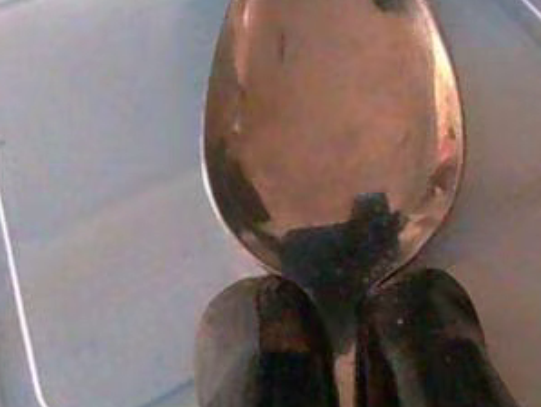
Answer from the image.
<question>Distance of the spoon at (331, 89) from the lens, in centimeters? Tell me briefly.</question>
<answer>The distance from the camera to the spoon at (331, 89) is 10.9 cm.</answer>
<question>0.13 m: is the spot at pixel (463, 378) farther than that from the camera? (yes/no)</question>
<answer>No</answer>
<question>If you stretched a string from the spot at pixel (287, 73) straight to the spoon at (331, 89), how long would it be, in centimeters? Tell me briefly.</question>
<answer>The spot at pixel (287, 73) and the spoon at (331, 89) sit about 0.7 cm from each other.</answer>
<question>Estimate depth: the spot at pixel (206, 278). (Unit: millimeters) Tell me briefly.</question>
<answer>In this image, the depth of the spot at pixel (206, 278) is roughly 111 mm.</answer>
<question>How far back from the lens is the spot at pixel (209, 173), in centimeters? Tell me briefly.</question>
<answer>The spot at pixel (209, 173) sits 11.2 cm from the camera.</answer>
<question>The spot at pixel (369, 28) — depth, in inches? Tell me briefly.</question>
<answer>The depth of the spot at pixel (369, 28) is 4.4 in.</answer>
